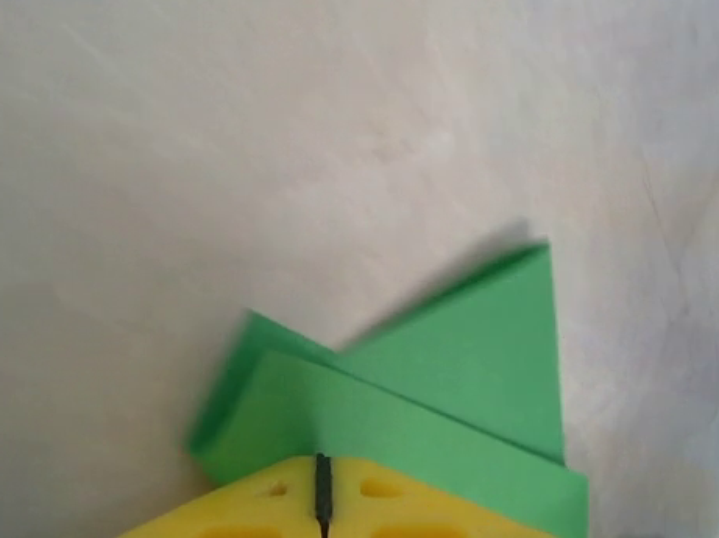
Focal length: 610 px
**Question:** Determine whether point column 337, row 60 or the paper seen at column 453, row 367 is closer to the camera.
**Answer:** In this photo, of point column 337, row 60 and the paper seen at column 453, row 367, the one closer to the camera is point column 337, row 60.

**Question:** For point column 619, row 504 and point column 320, row 253, which is farther from the camera?
**Answer:** In this photo, of point column 619, row 504 and point column 320, row 253, the more distant one is point column 619, row 504.

**Question:** From the camera, how far is point column 292, row 267? (Unit: centimetres)
**Answer:** Relative to the camera, point column 292, row 267 sits at a depth of 8.6cm.

